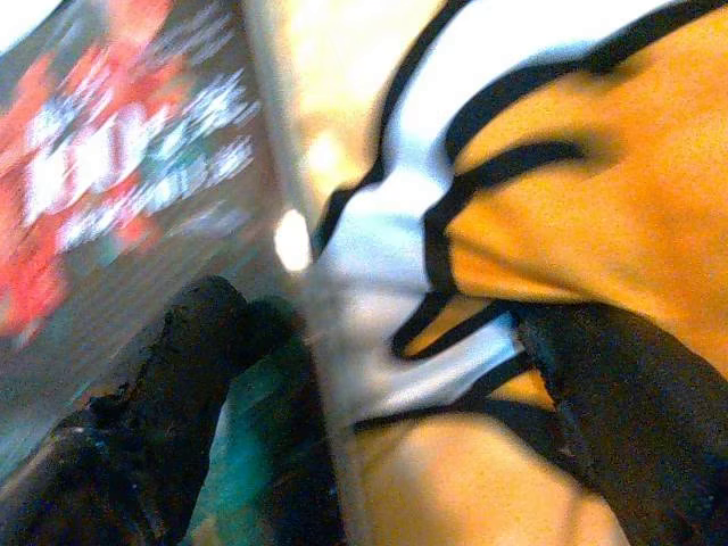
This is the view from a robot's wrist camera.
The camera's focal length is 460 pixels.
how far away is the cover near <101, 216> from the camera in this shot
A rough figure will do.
It's about 13 centimetres away.

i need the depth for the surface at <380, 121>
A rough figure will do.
11 centimetres from the camera.

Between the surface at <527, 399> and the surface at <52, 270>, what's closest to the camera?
Closer: the surface at <527, 399>

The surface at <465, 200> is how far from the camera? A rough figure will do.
That's 9 centimetres.

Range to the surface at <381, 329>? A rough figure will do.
10 centimetres or so.

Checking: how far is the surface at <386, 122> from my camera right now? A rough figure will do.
About 11 centimetres.

